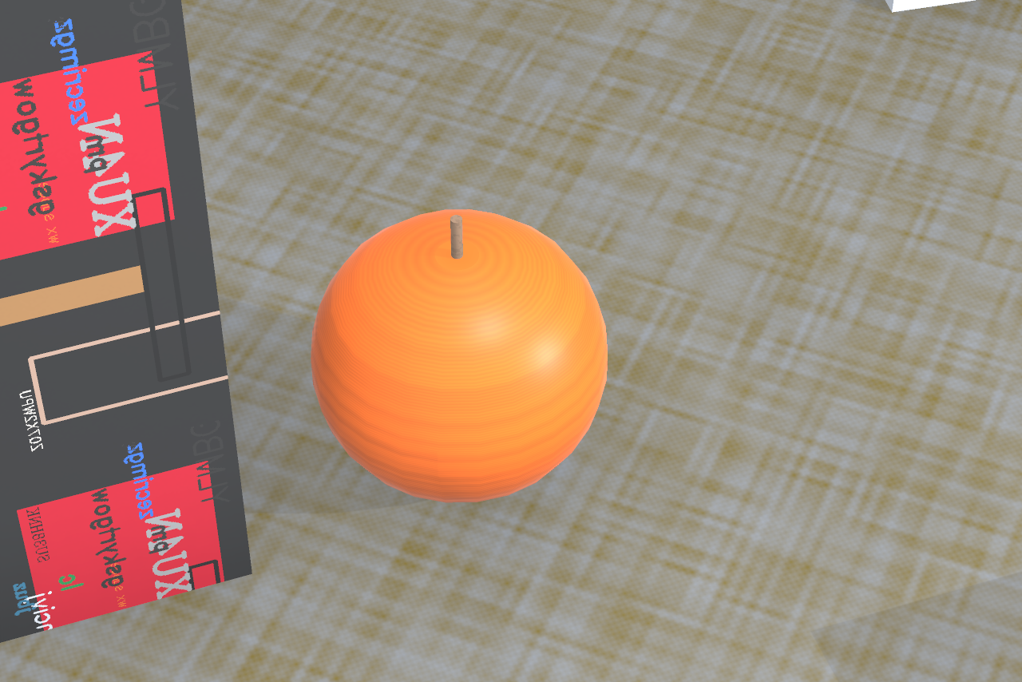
### Could you work out the distance between point (375,442) and point (544,432)?
[1] 2 cm [2] 4 cm
2

### Could you work out the distance between point (398,229) and point (400,469)?
[1] 10 cm [2] 5 cm
2

### Could you work out the distance between point (612,334) and point (180,450)?
[1] 8 cm [2] 13 cm [3] 6 cm [4] 4 cm
2

### Can you tell how far point (612,334) is from the camera?
[1] 26 cm [2] 56 cm
2

### Tell me how far into the scene point (375,442) sits, measured from the camera.
[1] 105 cm [2] 226 cm [3] 49 cm
3

### Tell me the distance from the viewpoint to point (398,229).
[1] 50 cm [2] 167 cm [3] 28 cm [4] 92 cm
1

### Along the viewing direction, how far away is point (544,432)?
[1] 17 cm [2] 29 cm [3] 49 cm [4] 82 cm
3

### What's the camera depth reading for point (180,450)?
[1] 88 cm [2] 47 cm
2

